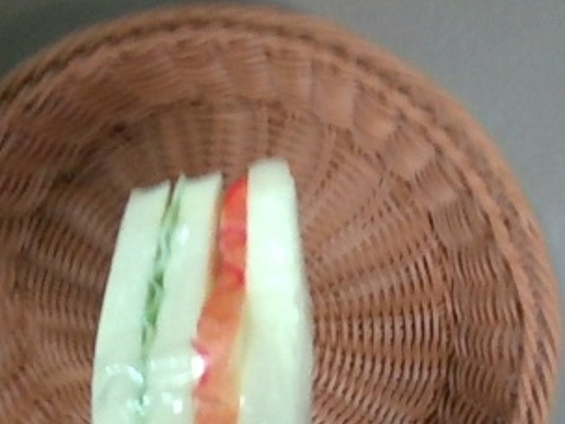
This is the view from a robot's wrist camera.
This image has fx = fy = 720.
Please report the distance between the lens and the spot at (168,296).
Close to 15.9 centimeters.
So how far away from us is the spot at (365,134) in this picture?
32.0 centimeters, roughly.
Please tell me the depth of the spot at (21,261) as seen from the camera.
Estimated at 35.5 centimeters.
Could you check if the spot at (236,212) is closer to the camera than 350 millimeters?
yes
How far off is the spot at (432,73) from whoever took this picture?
The camera is 33.8 centimeters from the spot at (432,73).
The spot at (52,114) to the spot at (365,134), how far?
Around 13.4 centimeters, point to point.
